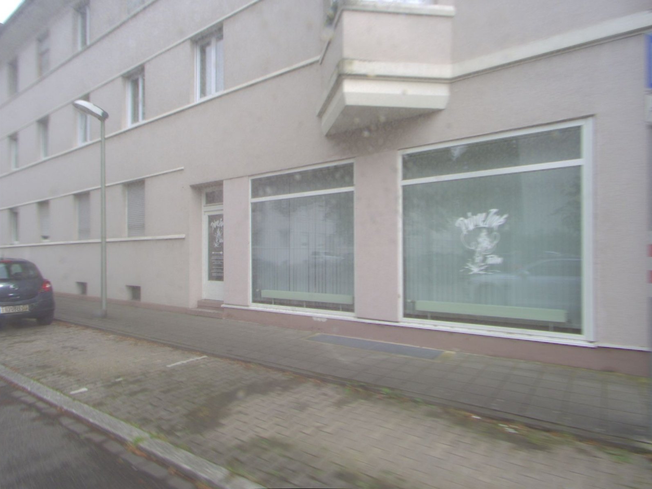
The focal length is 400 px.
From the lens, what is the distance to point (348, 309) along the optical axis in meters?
7.11

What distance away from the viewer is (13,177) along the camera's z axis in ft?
53.3

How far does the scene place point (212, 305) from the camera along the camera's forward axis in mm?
9278

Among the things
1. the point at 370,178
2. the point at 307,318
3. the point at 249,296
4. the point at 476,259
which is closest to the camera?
the point at 476,259

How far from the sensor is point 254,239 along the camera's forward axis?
28.4 ft

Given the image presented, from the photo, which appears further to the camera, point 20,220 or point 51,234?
point 20,220

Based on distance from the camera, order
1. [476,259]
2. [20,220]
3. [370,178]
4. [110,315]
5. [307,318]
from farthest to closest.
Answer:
[20,220] > [110,315] > [307,318] > [370,178] > [476,259]

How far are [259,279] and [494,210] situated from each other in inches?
194

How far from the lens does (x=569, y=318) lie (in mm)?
5400

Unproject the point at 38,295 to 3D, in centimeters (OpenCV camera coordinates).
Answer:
(-601, 102, 802)

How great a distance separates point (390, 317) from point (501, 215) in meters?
2.19

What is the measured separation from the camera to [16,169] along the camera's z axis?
1649 cm

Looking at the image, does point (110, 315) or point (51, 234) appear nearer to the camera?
point (110, 315)

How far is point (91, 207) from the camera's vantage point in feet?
40.1

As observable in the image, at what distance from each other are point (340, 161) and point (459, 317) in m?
3.15

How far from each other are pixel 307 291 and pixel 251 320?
4.56 feet

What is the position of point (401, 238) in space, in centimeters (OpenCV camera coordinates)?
(119, -9, 644)

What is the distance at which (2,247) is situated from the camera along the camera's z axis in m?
16.9

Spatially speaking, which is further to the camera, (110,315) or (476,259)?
(110,315)

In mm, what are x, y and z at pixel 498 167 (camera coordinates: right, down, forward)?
(2482, -1068, 5972)

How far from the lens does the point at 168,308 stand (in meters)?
9.76

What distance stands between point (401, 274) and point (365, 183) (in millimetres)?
1572

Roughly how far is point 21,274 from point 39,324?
1105mm
